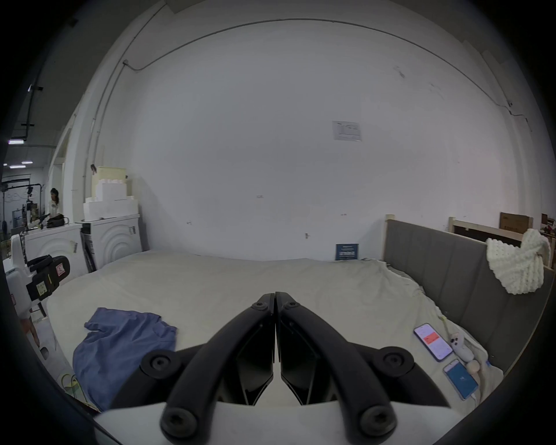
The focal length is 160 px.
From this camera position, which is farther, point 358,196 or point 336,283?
point 358,196

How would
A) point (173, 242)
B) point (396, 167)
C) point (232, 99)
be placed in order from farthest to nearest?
1. point (173, 242)
2. point (232, 99)
3. point (396, 167)

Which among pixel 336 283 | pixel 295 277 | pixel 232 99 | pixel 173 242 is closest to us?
pixel 336 283

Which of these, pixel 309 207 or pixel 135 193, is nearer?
pixel 309 207

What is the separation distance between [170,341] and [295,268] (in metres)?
0.789

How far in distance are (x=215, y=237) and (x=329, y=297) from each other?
98.9 cm

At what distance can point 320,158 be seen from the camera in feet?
3.630

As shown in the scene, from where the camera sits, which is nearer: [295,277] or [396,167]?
[295,277]

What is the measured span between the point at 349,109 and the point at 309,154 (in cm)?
53.1

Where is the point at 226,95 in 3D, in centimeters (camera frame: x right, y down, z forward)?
(-45.7, -111.1, 111.0)

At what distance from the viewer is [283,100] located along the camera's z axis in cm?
107.1

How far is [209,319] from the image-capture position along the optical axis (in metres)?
0.501

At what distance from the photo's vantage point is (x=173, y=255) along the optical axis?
1.161m

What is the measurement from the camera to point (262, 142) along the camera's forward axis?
1.138 m

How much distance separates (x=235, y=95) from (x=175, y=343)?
5.407 feet

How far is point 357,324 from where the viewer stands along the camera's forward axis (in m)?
0.459

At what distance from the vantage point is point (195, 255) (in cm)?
122.4

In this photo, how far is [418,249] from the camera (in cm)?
61.9

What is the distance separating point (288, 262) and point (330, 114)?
1.157 metres

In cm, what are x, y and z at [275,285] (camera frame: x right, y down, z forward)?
(-1.5, 31.3, 78.7)

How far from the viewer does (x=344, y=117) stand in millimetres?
1038

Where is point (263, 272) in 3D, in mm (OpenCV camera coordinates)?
(-90, 295, 945)

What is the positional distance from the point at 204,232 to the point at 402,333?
1406 mm
